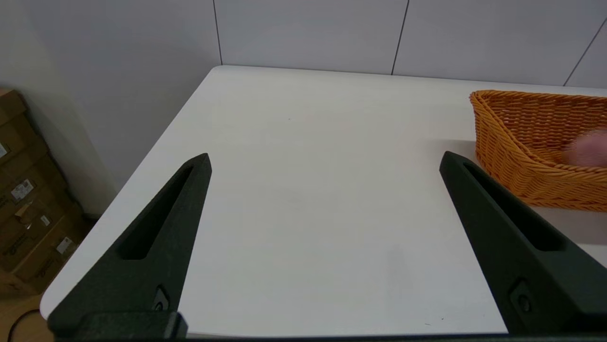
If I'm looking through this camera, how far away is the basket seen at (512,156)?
35.5 centimetres.
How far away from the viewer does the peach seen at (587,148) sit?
41.3 centimetres.
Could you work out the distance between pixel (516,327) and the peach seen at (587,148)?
48.1 centimetres.
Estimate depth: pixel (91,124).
88.9 centimetres.
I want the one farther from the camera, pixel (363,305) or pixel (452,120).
Pixel (452,120).
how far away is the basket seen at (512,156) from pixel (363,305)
24.8 centimetres.
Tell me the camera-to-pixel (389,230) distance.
35.8 centimetres.
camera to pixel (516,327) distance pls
7.8 centimetres.
